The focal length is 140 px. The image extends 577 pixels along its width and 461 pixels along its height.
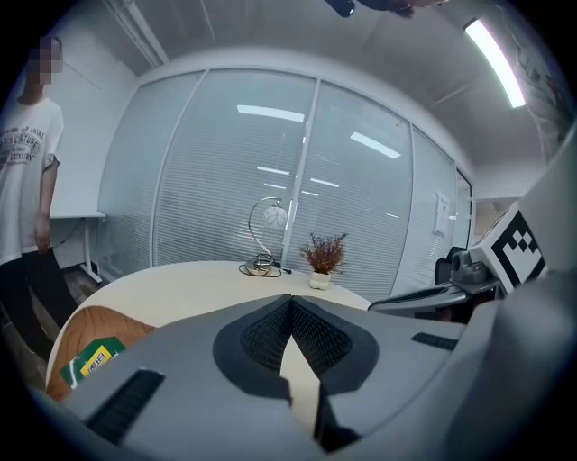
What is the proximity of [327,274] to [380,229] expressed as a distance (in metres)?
0.705

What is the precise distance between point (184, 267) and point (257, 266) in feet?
1.151

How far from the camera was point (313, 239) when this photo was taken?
661mm

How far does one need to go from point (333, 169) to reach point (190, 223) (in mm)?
1085

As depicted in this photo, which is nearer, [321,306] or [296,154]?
[321,306]

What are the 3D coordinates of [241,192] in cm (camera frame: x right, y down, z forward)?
(-33.1, -24.7, 86.4)

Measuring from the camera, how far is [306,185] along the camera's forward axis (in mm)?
895

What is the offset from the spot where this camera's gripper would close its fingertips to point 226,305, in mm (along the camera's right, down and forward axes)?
(-201, 179, 248)

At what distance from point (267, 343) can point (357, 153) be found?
120.1 centimetres

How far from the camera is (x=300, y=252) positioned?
3.024ft

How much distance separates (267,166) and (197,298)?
2.756ft

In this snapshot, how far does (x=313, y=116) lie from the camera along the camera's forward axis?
0.863 meters

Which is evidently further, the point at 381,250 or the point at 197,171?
the point at 381,250

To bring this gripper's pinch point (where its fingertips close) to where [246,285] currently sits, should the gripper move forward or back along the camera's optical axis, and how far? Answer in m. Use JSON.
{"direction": "forward", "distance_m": 0.401}

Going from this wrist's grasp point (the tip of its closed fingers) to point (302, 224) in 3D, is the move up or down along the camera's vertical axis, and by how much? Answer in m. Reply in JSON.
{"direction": "up", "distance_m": 0.083}

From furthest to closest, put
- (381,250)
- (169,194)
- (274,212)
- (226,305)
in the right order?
(381,250)
(169,194)
(274,212)
(226,305)

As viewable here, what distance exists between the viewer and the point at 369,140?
0.924 m

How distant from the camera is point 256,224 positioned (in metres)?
0.892

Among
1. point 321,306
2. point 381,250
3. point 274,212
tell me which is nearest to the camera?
point 321,306

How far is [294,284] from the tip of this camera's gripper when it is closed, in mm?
535

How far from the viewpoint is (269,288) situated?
52.5 cm

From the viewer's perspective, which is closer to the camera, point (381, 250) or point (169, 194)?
point (169, 194)

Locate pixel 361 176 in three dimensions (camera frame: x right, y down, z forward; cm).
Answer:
(54.3, -40.6, 93.3)

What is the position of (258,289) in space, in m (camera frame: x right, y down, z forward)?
(-0.128, 0.239, 0.503)

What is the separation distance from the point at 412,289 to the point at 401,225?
0.703m

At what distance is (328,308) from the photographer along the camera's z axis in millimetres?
85

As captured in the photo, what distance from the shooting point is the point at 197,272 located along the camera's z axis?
1.664 feet
